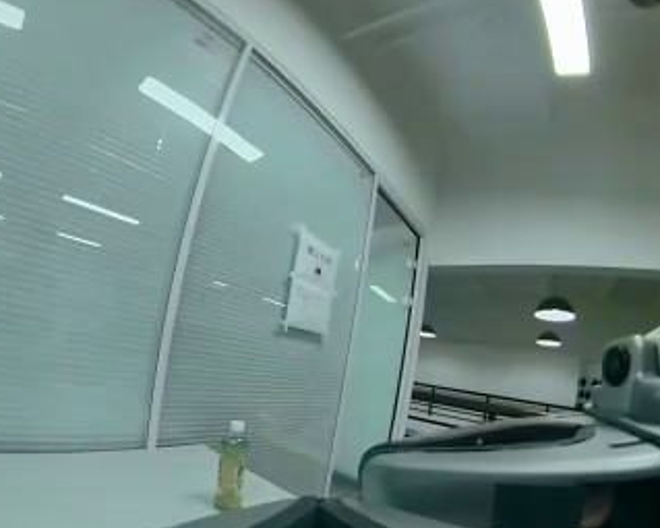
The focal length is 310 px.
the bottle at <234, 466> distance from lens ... 55.9 centimeters.
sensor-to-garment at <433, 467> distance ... Not found.
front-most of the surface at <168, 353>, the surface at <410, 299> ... The surface at <168, 353>.
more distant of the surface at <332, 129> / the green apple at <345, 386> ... No green apple in this image.
